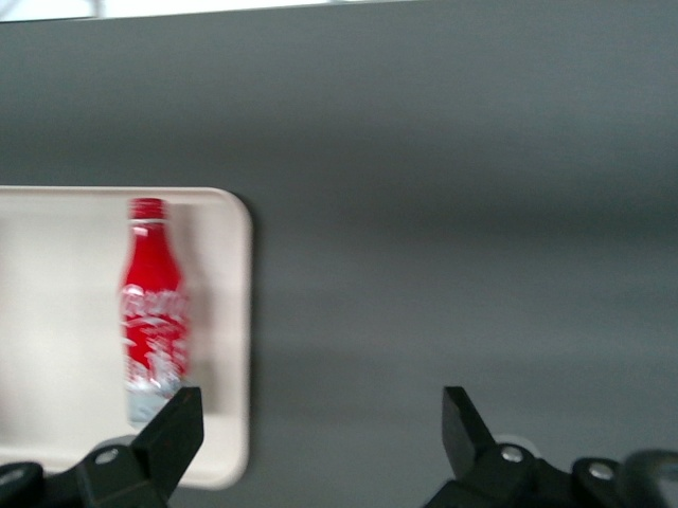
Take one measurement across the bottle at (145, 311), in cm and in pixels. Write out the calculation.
Actual size ≈ 5.1 cm
Opposite edges: (121, 311), (186, 311)
Size in pixels = 186 - 121 = 65 px
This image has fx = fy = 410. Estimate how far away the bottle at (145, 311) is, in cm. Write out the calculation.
Depth = focal length · actual size / size in pixels = 410 · 5.1 / 65 = 32.2 cm
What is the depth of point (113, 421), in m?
0.39
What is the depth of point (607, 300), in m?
0.34
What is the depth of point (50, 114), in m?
0.39
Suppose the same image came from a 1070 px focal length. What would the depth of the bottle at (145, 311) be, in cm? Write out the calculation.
Depth = focal length · actual size / size in pixels = 1070 · 5.1 / 65 = 84.0 cm
